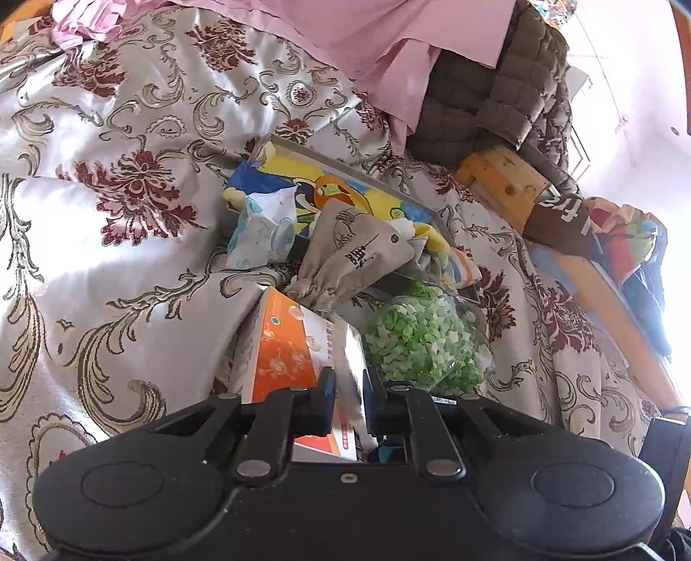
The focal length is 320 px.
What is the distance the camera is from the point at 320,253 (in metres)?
0.30

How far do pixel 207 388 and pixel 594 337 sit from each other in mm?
546

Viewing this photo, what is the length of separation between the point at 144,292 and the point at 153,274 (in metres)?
0.02

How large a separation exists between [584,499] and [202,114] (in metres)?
0.56

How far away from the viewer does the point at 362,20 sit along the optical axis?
2.455 feet

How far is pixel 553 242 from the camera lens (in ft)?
1.94

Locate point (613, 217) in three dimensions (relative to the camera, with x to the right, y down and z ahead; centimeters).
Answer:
(56.6, -17.4, 50.6)

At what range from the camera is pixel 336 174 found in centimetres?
55.1

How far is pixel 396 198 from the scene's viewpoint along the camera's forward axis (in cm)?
60.1

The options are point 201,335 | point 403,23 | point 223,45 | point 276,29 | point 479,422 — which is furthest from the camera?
point 403,23

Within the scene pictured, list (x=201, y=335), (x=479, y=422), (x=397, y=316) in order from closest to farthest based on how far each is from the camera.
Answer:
(x=479, y=422), (x=201, y=335), (x=397, y=316)

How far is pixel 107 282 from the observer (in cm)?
19.0

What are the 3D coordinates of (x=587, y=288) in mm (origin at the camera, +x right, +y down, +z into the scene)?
(488, -20, 533)

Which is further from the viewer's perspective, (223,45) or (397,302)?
(223,45)

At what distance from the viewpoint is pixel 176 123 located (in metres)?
0.37

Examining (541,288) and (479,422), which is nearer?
(479,422)

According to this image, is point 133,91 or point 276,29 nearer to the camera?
point 133,91

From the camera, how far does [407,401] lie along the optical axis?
0.10 m

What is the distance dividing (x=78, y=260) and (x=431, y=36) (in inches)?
36.24

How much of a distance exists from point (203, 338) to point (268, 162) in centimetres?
36.2

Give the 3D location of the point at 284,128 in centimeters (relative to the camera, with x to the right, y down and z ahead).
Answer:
(-11.7, -30.5, 51.7)

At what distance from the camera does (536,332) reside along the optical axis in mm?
463

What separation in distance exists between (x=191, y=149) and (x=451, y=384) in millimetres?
452
